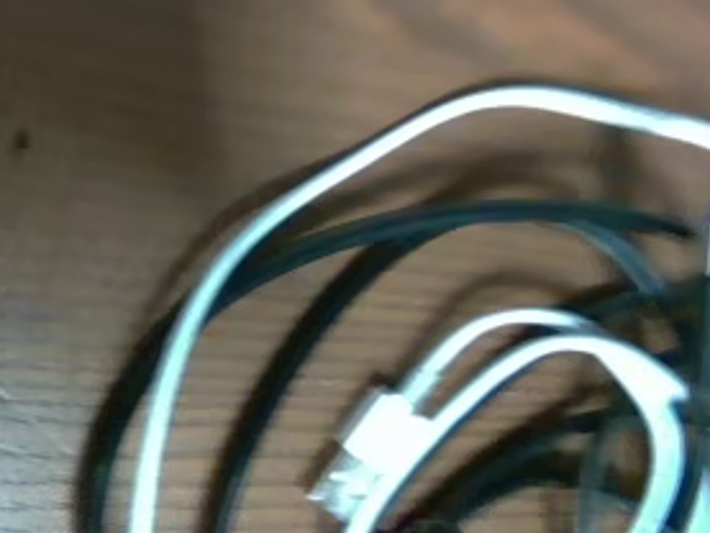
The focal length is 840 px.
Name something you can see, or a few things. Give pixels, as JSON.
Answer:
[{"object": "white cord", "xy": [506, 98]}]

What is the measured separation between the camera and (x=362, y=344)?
0.552ft

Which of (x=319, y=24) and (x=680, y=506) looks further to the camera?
(x=680, y=506)

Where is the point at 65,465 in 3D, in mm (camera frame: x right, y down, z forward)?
(-49, 34, 134)

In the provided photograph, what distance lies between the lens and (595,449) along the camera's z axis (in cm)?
20.5

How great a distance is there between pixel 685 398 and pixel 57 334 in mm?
146

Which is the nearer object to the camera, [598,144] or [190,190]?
[190,190]

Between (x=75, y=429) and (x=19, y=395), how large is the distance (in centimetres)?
1.2

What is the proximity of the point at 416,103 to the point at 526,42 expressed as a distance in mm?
30

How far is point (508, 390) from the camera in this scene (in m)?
0.195

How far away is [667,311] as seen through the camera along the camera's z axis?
0.214 meters

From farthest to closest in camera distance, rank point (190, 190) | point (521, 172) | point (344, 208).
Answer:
1. point (521, 172)
2. point (344, 208)
3. point (190, 190)

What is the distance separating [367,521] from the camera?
0.554ft

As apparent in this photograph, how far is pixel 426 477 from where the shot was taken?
18.4 centimetres

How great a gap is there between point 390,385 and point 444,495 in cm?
3.2

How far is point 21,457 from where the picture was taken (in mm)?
129

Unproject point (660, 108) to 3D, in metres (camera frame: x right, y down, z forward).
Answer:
(0.067, -0.036, 0.209)

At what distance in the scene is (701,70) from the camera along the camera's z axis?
21.5 centimetres
